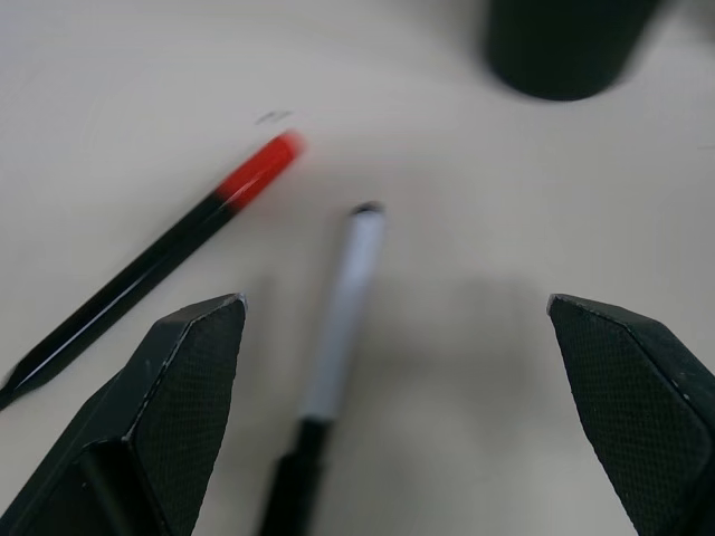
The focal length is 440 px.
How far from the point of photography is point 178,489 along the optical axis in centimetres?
6.6

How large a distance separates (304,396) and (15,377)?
0.095 metres

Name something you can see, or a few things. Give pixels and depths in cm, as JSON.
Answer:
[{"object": "markers", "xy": [335, 323], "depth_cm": 13.4}]

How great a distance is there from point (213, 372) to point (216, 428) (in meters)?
0.011

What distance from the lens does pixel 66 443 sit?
0.187ft

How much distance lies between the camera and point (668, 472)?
63 mm

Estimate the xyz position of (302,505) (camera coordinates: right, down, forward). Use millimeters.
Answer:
(-14, 59, 109)

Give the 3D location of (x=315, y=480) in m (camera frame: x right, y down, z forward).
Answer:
(-0.011, 0.054, 0.113)

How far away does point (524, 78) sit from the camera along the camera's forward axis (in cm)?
16.8

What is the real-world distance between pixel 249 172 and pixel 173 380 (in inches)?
4.20

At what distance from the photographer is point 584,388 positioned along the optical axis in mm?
88

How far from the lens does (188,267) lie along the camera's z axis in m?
0.163

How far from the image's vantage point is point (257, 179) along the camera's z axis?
0.159m

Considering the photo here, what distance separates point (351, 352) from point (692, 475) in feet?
0.288

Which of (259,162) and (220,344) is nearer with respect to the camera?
(220,344)

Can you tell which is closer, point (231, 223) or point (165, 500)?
point (165, 500)

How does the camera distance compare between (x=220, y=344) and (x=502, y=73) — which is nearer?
(x=220, y=344)

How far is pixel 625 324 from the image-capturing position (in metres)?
0.075
